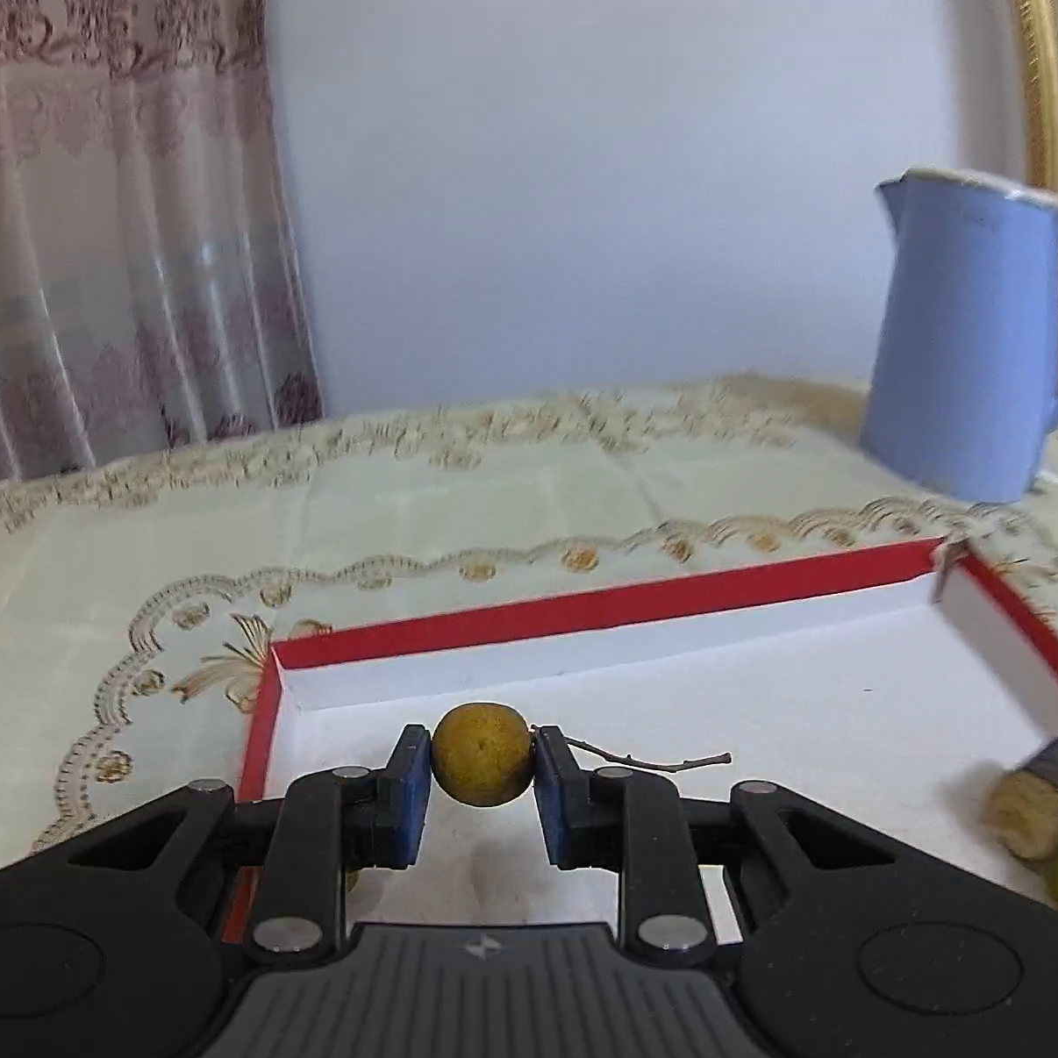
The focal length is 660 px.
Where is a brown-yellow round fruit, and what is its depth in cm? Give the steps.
Position in the image: (479, 742)
Edges: (482, 703), (482, 806)
Span in pixels = 806 - 703 = 103 px
True span ≈ 2.2 cm
Distance = focal length * true span / span in pixels = 660 * 2.2 / 103 = 14.1 cm
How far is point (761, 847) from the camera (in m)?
0.077
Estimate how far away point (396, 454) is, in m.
0.465
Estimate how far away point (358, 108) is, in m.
0.929
